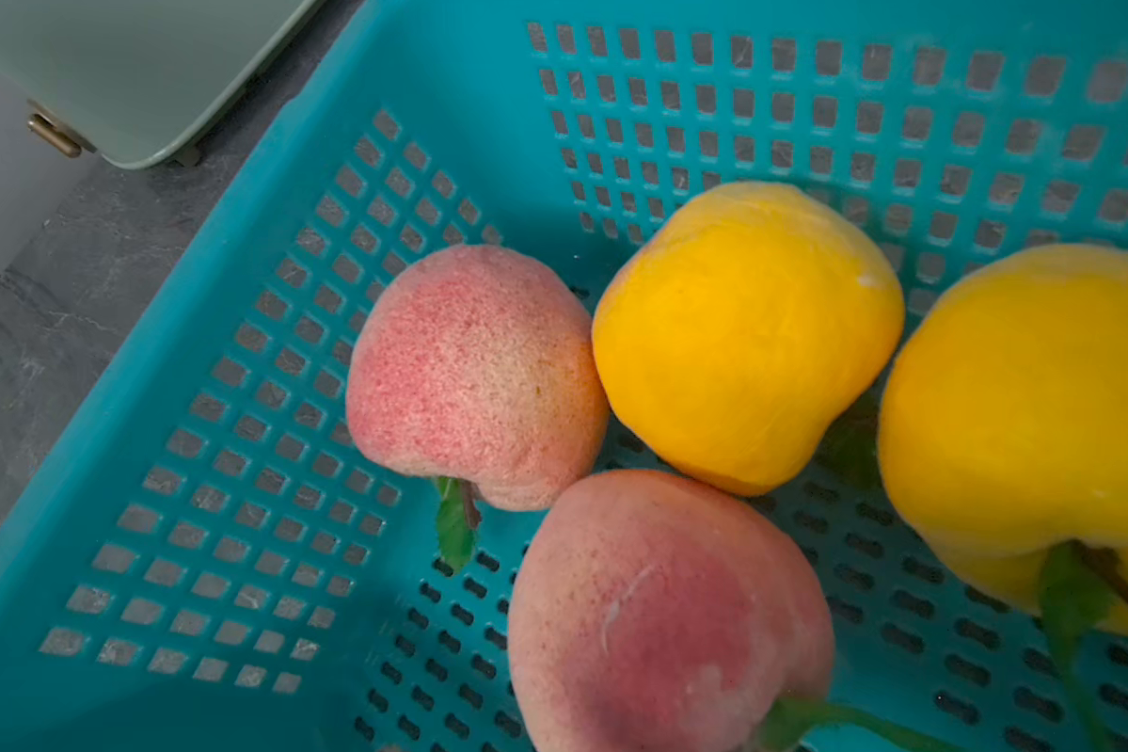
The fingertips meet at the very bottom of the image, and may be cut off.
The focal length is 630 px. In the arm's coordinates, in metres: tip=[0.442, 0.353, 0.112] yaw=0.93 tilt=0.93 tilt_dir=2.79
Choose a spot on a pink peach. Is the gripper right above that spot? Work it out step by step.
Pink peach: pixel (657, 642)
Where the gripper would land: (627, 703)
Error right in the image ~ 0.006 m
Error up in the image ~ 0.011 m
Image right, in the arm's axes = (cos(yaw), sin(yaw)) = (cos(0.93), sin(0.93)) = (0.598, 0.802)
Image up, in the arm's axes = (-sin(yaw), cos(yaw)) = (-0.802, 0.598)
Move = error right * image right + error up * image up = 0.006 * (0.598, 0.802) + 0.011 * (-0.802, 0.598) = (-0.005, 0.011) m
New position = tip + move = (0.442, 0.353) + (-0.005, 0.011) = (0.437, 0.364) m
Length of the move = sqrt((-0.005)**2 + 0.011**2) = 0.012 m
Lined up (within 0.02 m)? 0.012 < 0.02, so yes
